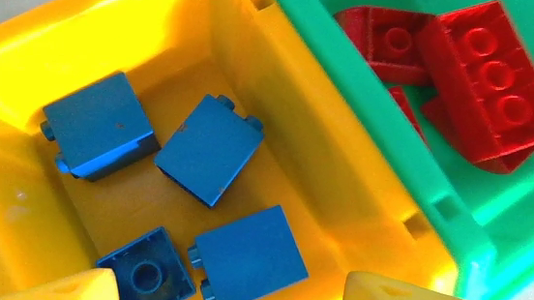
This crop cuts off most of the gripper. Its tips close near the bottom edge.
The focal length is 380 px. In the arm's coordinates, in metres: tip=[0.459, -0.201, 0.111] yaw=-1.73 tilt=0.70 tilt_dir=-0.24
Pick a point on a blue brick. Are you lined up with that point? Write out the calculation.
Blue brick: pixel (153, 279)
Where the gripper would land if lowered straight down: (219, 273)
Offset right in the picture ≈ -0.028 m
Offset up in the picture ≈ -0.002 m
Picture right, in the arm's axes = (cos(yaw), sin(yaw)) = (cos(-1.73), sin(-1.73)) = (-0.159, -0.987)
Picture up, in the arm's axes = (-sin(yaw), cos(yaw)) = (0.987, -0.159)
Move = offset right · picture right + offset up · picture up = -0.028 · (-0.159, -0.987) + (-0.002) · (0.987, -0.159) = (0.002, 0.028) m
Target = tip + move = (0.459, -0.201) + (0.002, 0.028) = (0.461, -0.173) m
Distance to move = √(0.002² + 0.028²) = 0.028 m
Lined up (within 0.02 m)? 0.028 ≥ 0.02, so no
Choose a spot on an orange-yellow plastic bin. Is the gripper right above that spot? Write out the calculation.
Orange-yellow plastic bin: pixel (188, 19)
Where the gripper would land if lowered straight down: (219, 273)
Offset right in the picture ≈ -0.016 m
Offset up in the picture ≈ 0.104 m
Picture right, in the arm's axes = (cos(yaw), sin(yaw)) = (cos(-1.73), sin(-1.73)) = (-0.159, -0.987)
Picture up, in the arm's axes = (-sin(yaw), cos(yaw)) = (0.987, -0.159)
Move = offset right · picture right + offset up · picture up = -0.016 · (-0.159, -0.987) + 0.104 · (0.987, -0.159) = (0.105, -0.001) m
Target = tip + move = (0.459, -0.201) + (0.105, -0.001) = (0.564, -0.202) m
Distance to move = √(0.105² + (-0.001)²) = 0.105 m
Lined up (within 0.02 m)? 0.105 ≥ 0.02, so no
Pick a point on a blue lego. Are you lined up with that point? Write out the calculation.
Blue lego: pixel (100, 126)
Where the gripper would land if lowered straight down: (219, 273)
Offset right in the picture ≈ -0.052 m
Offset up in the picture ≈ 0.059 m
Picture right, in the arm's axes = (cos(yaw), sin(yaw)) = (cos(-1.73), sin(-1.73)) = (-0.159, -0.987)
Picture up, in the arm's axes = (-sin(yaw), cos(yaw)) = (0.987, -0.159)
Move = offset right · picture right + offset up · picture up = -0.052 · (-0.159, -0.987) + 0.059 · (0.987, -0.159) = (0.067, 0.042) m
Target = tip + move = (0.459, -0.201) + (0.067, 0.042) = (0.526, -0.159) m
Distance to move = √(0.067² + 0.042²) = 0.079 m
Lined up (within 0.02 m)? 0.079 ≥ 0.02, so no
